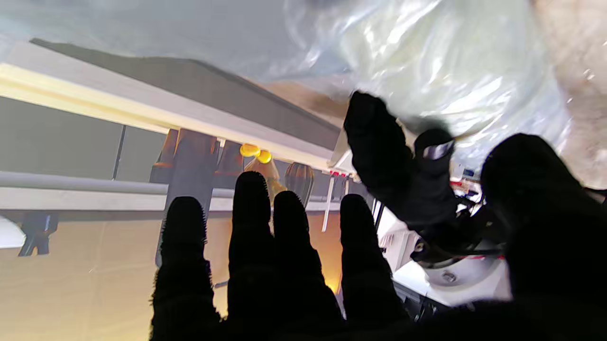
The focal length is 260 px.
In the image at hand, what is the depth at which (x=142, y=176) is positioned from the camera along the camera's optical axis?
1.367 feet

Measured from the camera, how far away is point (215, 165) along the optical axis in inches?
20.34

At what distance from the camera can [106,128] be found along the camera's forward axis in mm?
374

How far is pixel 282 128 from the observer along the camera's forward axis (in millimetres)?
669

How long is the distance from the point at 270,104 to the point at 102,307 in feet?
1.625

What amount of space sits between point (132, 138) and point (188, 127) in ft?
0.310

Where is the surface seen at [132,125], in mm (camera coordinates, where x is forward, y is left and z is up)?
(398, 264, 69)

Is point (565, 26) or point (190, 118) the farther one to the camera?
point (190, 118)

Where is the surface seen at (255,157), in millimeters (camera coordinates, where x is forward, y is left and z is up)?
(603, 109, 28)

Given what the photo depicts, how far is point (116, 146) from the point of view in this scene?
38.5cm

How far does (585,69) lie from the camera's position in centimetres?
19.6

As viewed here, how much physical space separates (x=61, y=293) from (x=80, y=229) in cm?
9.1

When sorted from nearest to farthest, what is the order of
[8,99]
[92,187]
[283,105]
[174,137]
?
[8,99]
[92,187]
[174,137]
[283,105]

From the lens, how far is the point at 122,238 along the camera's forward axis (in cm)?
40.5

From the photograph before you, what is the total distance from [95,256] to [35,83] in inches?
9.65

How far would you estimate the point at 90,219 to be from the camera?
37.0cm

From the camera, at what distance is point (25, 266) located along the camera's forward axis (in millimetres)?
322

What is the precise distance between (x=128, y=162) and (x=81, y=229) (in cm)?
11.2

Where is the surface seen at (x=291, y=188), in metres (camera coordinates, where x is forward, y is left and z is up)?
(0.720, 0.030, -0.050)

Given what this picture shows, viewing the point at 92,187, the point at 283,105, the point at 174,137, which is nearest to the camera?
the point at 92,187

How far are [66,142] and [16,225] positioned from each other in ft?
0.376

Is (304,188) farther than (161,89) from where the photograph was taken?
Yes

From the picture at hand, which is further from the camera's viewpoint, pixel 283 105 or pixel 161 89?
pixel 283 105
